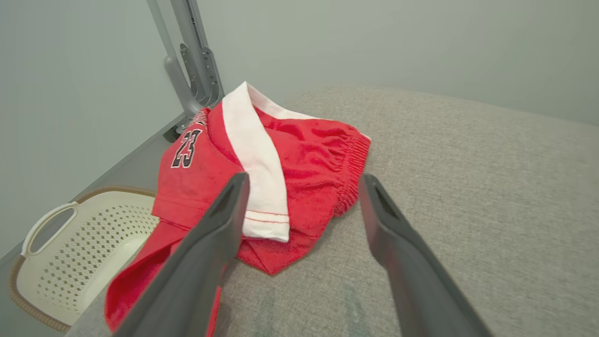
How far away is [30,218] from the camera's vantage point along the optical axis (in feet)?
1.75

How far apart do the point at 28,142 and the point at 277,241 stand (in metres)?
0.61

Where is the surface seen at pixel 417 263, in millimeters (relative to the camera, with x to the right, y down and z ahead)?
(31, 25, 72)

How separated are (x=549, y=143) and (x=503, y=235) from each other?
0.13 meters

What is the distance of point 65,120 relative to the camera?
54.8 centimetres

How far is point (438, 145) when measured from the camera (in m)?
0.25

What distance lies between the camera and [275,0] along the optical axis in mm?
622

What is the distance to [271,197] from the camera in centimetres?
17.8

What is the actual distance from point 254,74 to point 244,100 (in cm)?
59.9

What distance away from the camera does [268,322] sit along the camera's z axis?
0.16 metres

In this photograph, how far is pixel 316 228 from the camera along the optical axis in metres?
0.18

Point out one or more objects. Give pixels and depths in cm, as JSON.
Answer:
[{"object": "garment", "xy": [300, 164], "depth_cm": 20.3}, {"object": "cream perforated laundry basket", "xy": [100, 242], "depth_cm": 54.6}]

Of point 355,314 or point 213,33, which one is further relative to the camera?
point 213,33

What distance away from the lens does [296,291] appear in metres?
0.17

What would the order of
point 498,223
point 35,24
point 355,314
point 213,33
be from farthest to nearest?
point 213,33 → point 35,24 → point 498,223 → point 355,314

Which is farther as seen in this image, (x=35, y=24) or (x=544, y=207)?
(x=35, y=24)

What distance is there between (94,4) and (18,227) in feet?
1.57

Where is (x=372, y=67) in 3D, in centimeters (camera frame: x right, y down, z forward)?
(16.8, -23.4, 62.7)
